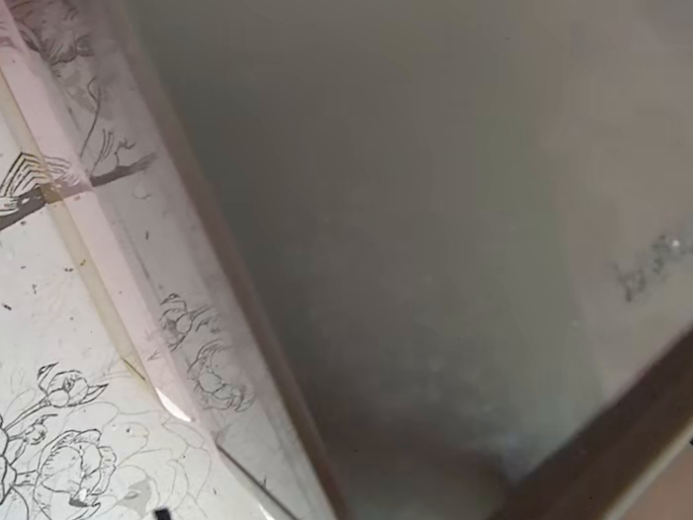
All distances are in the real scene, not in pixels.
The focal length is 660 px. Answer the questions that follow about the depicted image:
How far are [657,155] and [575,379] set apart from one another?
1.52 inches

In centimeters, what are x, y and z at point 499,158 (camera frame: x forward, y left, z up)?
(9.7, -2.3, 1.4)

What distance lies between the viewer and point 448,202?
0.094 metres

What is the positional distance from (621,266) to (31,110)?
0.231 meters

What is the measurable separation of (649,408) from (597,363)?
1.1 cm

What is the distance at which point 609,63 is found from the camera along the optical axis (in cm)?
10.6

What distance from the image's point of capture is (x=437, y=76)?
0.302 feet

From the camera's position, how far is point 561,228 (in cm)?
10.3

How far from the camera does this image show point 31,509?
0.262 m

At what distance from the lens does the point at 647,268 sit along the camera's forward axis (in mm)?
111

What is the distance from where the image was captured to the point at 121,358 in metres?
0.274

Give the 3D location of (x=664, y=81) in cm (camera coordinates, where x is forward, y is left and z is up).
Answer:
(11.1, -5.6, 2.9)

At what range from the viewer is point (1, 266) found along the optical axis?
0.256 m

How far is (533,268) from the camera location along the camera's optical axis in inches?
3.97

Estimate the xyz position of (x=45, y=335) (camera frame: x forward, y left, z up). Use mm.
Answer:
(263, 113, -25)
